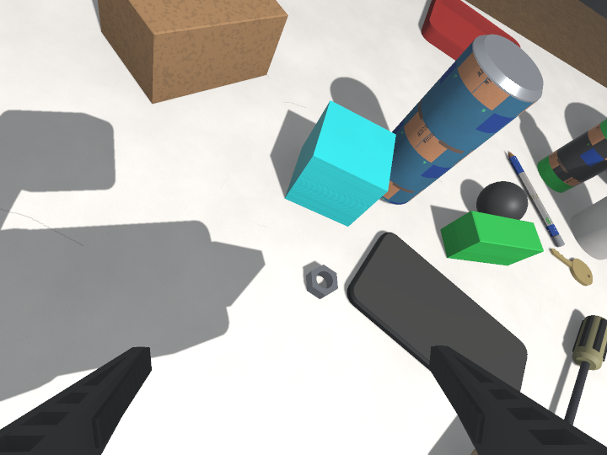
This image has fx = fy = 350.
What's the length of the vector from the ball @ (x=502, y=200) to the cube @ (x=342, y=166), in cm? Looks like 17.6 cm.
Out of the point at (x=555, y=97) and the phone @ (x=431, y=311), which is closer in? The phone @ (x=431, y=311) is closest.
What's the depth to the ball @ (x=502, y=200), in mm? Looks like 316 mm.
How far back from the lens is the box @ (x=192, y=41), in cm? I'd estimate 23.6 cm.
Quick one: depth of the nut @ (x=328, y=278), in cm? The camera is 24.9 cm from the nut @ (x=328, y=278).
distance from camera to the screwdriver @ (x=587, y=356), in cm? About 29.8 cm from the camera.
